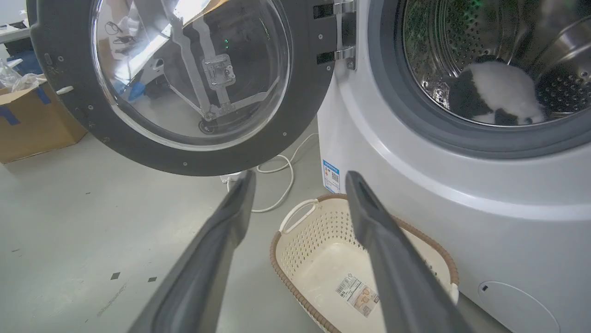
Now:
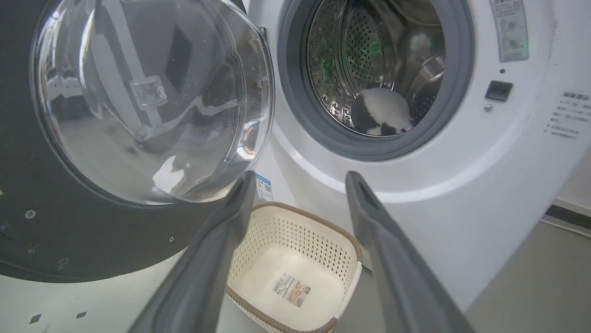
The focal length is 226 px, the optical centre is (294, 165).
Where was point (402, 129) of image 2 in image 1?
[528, 119]
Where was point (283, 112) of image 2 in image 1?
[366, 88]
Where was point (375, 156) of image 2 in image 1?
[497, 151]
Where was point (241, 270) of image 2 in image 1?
[302, 262]
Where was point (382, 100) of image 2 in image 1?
[500, 78]
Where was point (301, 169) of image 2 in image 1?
[382, 160]
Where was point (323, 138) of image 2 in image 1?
[418, 124]
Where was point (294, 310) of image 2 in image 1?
[359, 319]
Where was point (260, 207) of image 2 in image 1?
[326, 198]
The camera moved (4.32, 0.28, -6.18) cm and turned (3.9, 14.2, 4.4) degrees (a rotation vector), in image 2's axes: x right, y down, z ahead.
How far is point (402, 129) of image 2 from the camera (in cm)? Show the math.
Same point in image 1: (528, 119)
Lens distortion: too large to triangulate
Depth ≈ 55.2 cm
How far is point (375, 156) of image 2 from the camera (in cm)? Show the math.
Same point in image 1: (497, 151)
Lens distortion: too large to triangulate
Depth ≈ 41.9 cm
